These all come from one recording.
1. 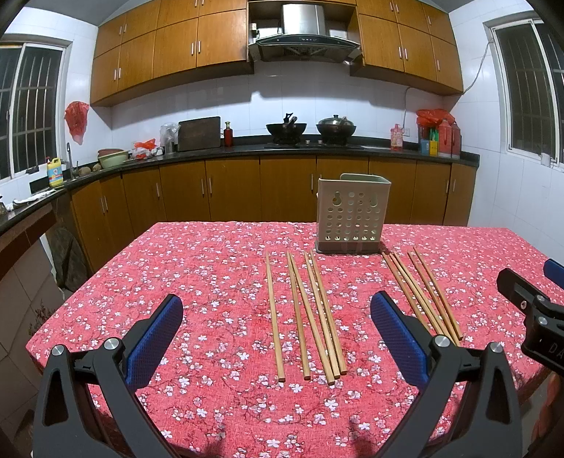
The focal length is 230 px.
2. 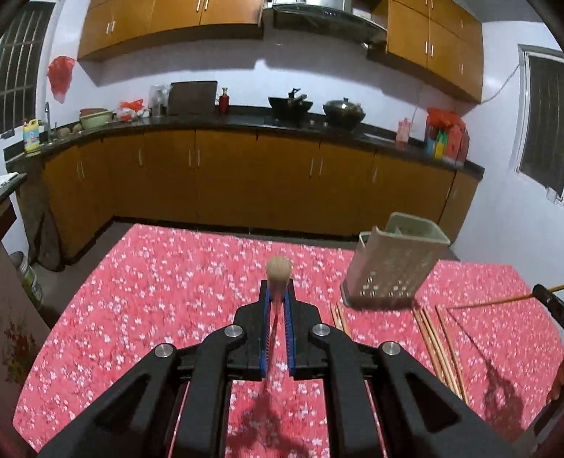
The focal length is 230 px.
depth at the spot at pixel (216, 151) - 1.29 m
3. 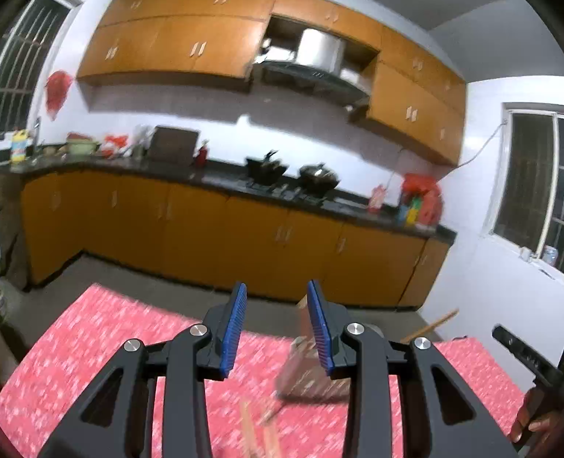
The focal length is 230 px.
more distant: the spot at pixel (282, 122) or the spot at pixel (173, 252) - the spot at pixel (282, 122)
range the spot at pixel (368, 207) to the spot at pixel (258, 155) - 1.10 m
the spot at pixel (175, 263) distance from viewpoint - 1.41 m
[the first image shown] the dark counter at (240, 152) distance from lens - 1.45 m
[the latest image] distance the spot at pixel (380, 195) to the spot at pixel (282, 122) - 1.10 m
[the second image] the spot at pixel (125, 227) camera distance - 1.48 m
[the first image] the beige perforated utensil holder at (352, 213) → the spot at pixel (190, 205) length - 1.44 m
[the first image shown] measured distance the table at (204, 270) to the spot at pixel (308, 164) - 1.26 m
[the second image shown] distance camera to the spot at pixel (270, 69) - 1.50 m
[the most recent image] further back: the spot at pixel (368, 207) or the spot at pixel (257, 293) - the spot at pixel (368, 207)
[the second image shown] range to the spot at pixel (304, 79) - 1.56 m
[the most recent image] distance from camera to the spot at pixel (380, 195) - 1.94 m
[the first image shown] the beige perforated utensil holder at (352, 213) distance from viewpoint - 0.40 m
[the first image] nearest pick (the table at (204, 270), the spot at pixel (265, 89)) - the table at (204, 270)
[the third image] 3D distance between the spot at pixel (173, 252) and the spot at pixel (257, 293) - 0.65 m
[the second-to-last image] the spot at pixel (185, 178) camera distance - 1.36 m
